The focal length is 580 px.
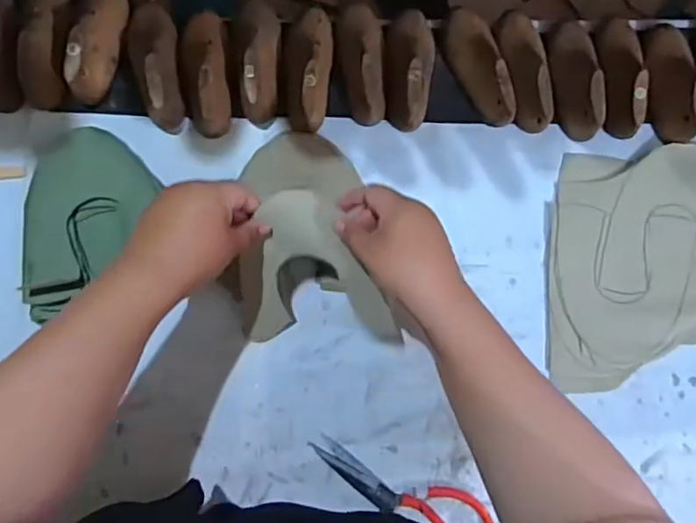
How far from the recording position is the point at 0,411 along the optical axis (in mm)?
363

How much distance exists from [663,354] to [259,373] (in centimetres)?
43.5

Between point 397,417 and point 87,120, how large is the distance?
447 millimetres

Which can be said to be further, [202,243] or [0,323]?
[0,323]

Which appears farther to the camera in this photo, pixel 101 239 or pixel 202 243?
pixel 101 239

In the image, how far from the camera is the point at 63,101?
61.5 cm

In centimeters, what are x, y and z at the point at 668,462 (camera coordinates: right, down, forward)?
(34.9, 21.9, 63.6)

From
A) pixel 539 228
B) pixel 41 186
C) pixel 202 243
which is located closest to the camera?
pixel 202 243

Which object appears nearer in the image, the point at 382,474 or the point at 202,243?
the point at 202,243

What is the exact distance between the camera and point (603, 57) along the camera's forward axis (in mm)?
633

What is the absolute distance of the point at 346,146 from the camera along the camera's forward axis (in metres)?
0.65

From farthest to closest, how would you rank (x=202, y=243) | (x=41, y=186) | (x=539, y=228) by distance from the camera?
(x=539, y=228), (x=41, y=186), (x=202, y=243)

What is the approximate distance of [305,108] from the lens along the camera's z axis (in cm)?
59.7

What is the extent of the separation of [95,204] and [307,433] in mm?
322

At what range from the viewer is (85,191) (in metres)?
0.59

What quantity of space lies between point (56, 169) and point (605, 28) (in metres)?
0.61

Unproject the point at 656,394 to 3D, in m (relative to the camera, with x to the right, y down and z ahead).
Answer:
(0.337, 0.145, 0.637)

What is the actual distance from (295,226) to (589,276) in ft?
1.09

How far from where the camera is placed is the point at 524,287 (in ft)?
2.12

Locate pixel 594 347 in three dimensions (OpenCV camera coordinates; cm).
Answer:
(26.6, 9.2, 62.8)

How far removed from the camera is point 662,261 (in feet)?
2.10

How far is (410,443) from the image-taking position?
0.62 metres

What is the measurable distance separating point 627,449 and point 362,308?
1.092 ft
